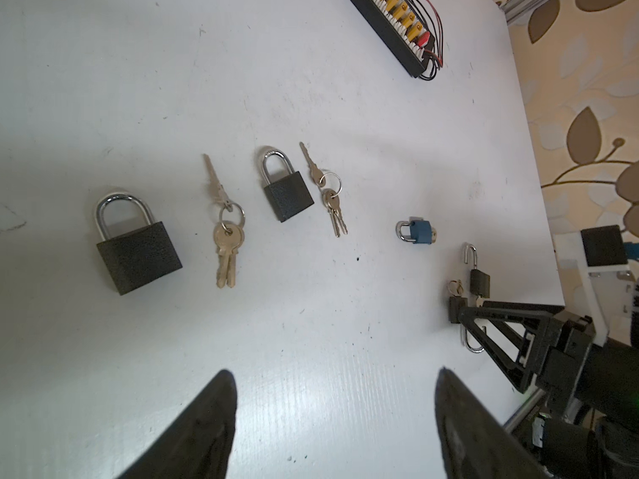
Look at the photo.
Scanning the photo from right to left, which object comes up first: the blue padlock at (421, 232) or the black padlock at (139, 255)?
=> The blue padlock
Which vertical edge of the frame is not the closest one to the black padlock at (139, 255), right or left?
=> Right
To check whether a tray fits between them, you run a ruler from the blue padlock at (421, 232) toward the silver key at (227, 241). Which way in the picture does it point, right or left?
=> Left
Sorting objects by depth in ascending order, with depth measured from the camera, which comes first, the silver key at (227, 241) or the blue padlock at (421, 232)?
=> The silver key
